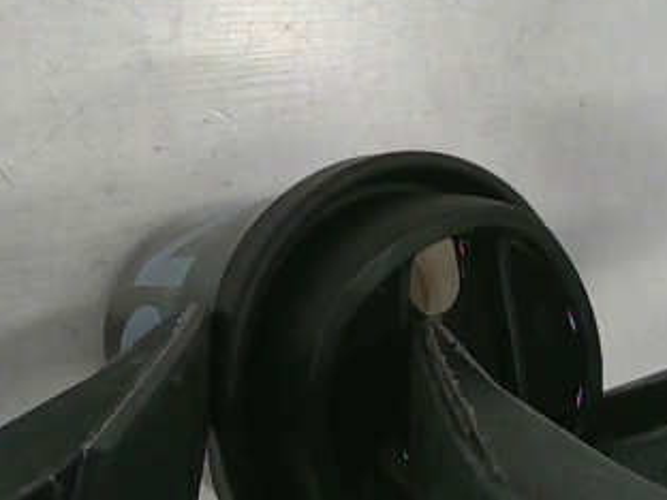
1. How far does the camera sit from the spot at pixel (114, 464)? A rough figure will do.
8 cm
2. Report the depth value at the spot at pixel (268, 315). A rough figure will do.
14 cm
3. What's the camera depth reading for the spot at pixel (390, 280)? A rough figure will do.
14 cm
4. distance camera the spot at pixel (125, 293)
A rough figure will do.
22 cm
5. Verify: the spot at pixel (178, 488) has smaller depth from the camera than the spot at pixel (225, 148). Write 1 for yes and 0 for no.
1
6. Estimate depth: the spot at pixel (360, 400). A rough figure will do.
14 cm
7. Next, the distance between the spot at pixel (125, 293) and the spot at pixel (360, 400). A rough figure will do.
10 cm
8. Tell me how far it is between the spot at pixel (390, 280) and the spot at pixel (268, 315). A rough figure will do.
2 cm
